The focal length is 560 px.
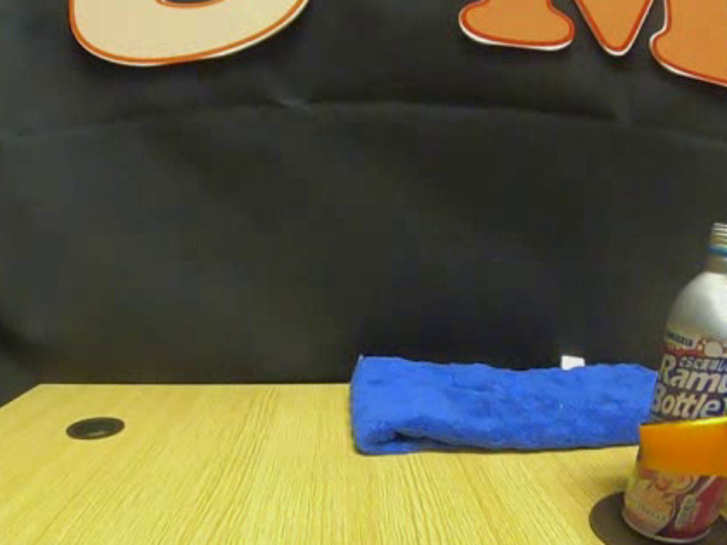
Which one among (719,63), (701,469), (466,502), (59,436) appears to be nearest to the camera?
(701,469)

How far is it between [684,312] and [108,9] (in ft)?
1.98

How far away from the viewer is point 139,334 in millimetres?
564

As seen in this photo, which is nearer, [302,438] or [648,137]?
[302,438]

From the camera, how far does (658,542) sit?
9.83 inches

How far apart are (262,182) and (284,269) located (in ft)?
0.34

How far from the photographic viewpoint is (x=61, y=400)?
52.0cm

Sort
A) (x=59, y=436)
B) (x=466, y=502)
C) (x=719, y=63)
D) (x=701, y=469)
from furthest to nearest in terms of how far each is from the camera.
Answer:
1. (x=719, y=63)
2. (x=59, y=436)
3. (x=466, y=502)
4. (x=701, y=469)

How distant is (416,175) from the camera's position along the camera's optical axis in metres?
0.55

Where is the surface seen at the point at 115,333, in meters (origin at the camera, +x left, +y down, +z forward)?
(0.271, 0.068, 0.560)

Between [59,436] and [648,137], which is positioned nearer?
[59,436]

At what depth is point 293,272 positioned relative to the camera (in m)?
0.56

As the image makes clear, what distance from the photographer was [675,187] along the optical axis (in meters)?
0.55

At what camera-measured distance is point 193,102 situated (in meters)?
0.52

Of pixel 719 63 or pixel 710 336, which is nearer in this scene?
pixel 710 336

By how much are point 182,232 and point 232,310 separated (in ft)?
0.35

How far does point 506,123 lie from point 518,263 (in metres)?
0.16

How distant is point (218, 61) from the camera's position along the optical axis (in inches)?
20.30

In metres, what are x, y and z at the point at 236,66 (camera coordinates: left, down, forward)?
(0.121, -0.242, 0.518)

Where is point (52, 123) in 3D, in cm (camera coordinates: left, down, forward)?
(32.1, -19.6, 50.9)

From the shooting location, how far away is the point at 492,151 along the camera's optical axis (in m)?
0.54

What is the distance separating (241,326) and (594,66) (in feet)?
1.62

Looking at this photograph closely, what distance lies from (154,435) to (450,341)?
0.32 m
